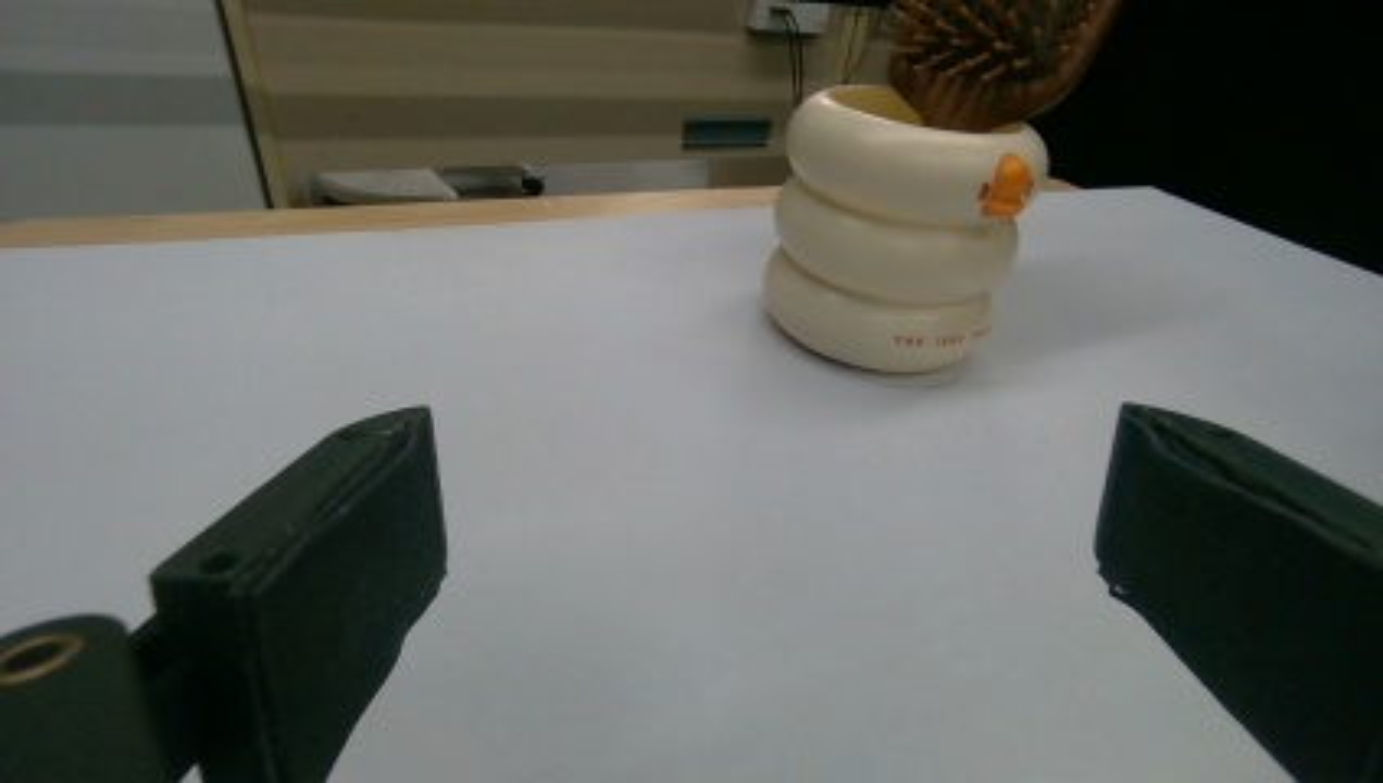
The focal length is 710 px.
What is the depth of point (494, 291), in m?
0.334
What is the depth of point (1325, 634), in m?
0.064
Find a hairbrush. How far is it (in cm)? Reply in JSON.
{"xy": [993, 57], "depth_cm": 26.8}
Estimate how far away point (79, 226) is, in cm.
39.4
